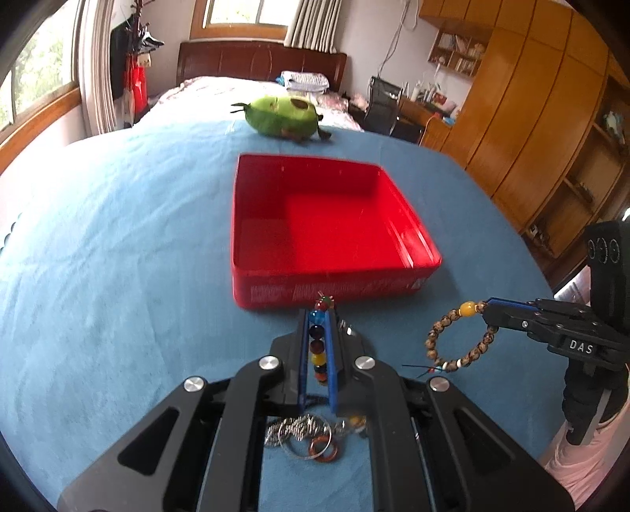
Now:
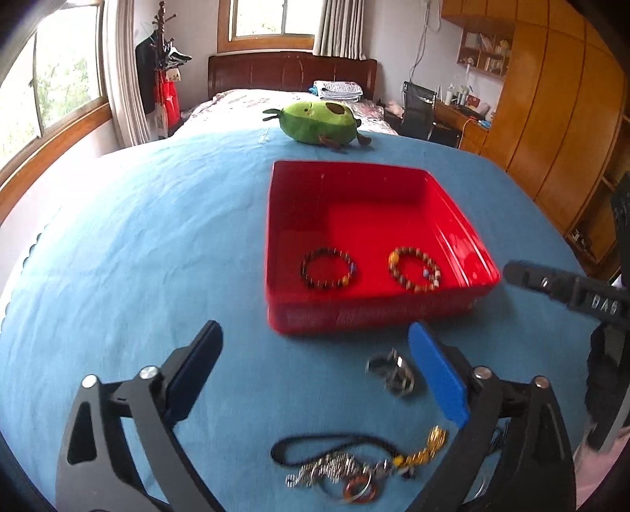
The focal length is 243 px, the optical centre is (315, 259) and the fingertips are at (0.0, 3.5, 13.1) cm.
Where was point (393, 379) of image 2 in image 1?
[344, 346]
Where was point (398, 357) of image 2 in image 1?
[348, 327]
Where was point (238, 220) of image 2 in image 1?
[205, 207]
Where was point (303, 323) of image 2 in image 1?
[264, 299]
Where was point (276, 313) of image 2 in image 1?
[241, 290]
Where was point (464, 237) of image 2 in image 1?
[411, 226]
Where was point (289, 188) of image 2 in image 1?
[252, 180]
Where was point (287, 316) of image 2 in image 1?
[250, 292]
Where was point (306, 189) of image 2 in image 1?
[268, 180]
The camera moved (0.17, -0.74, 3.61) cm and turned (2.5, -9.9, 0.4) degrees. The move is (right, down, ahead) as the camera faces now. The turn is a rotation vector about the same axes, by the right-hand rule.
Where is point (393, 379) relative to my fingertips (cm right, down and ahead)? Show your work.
Match in image 1: (344, 346)
Lens distortion: too large to triangulate
Depth by eye ≈ 19.2 cm
Right of the camera ≈ 7.1 cm
Down from the camera ≈ 10.9 cm
Offset = (right, down, depth) - fingertips = (7.1, 10.9, 19.2) - (0.0, 3.5, 13.1) = (7.1, 7.4, 6.1) cm
Between the fingers? no
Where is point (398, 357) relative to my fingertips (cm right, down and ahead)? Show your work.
Match in image 1: (348, 327)
Lens distortion: too large to triangulate
Depth by eye ≈ 20.3 cm
Right of the camera ≈ 7.7 cm
Down from the camera ≈ 9.1 cm
Offset = (right, down, depth) - fingertips = (7.7, 9.1, 20.3) - (0.0, 3.5, 13.1) = (7.7, 5.6, 7.2) cm
Between the fingers? no
